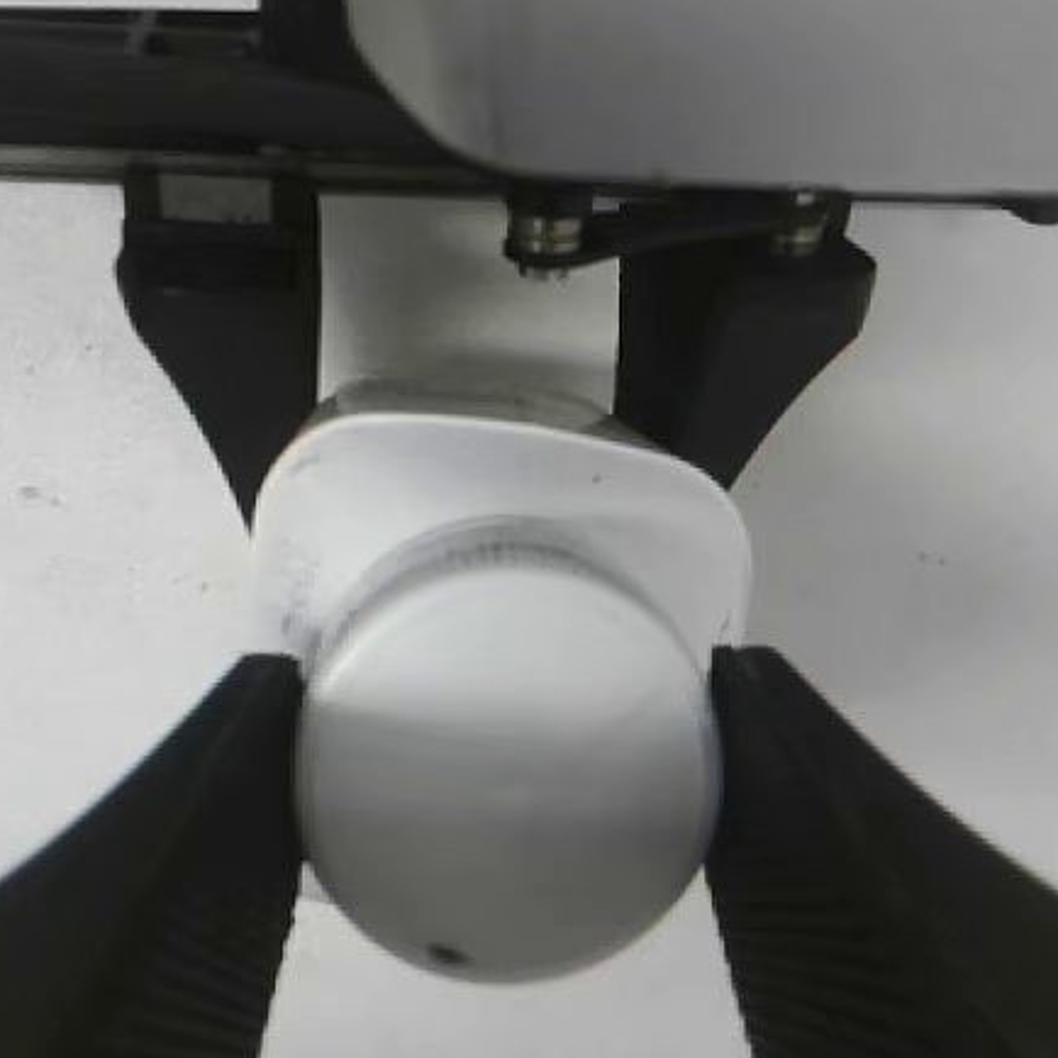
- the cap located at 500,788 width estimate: 0.04 metres
